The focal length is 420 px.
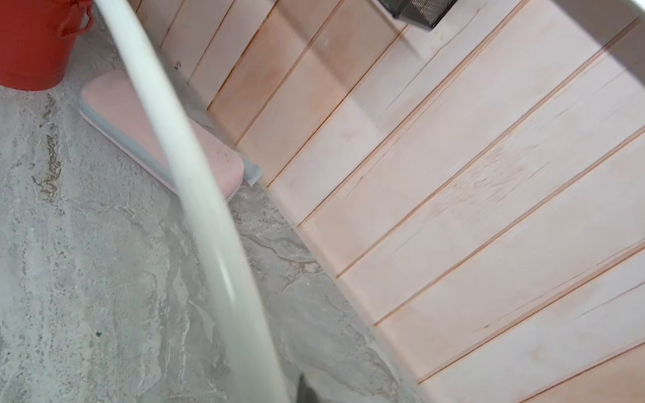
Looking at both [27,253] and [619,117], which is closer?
[27,253]

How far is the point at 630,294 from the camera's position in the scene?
41.0cm

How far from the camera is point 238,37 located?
52.2 cm

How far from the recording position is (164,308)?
33.4cm

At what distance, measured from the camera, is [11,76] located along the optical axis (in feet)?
1.139

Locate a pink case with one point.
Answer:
(133, 121)

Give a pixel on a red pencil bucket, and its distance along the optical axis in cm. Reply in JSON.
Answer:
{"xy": [16, 17], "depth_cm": 31.4}

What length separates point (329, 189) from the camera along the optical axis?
51.5 centimetres

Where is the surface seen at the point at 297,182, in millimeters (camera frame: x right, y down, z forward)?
(-36, -24, 532)

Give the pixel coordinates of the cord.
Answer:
(203, 198)

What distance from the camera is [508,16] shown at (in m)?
0.396

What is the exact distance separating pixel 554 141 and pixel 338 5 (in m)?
0.257

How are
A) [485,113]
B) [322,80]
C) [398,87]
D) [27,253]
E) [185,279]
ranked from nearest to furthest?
[27,253] < [185,279] < [485,113] < [398,87] < [322,80]

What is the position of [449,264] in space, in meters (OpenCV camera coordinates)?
(0.135, 0.062, 0.474)

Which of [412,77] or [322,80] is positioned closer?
[412,77]

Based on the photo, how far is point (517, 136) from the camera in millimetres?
418

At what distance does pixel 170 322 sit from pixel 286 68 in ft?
1.016

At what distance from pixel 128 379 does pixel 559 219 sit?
39.6cm

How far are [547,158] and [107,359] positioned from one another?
1.338 feet

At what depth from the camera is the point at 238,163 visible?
1.415 feet
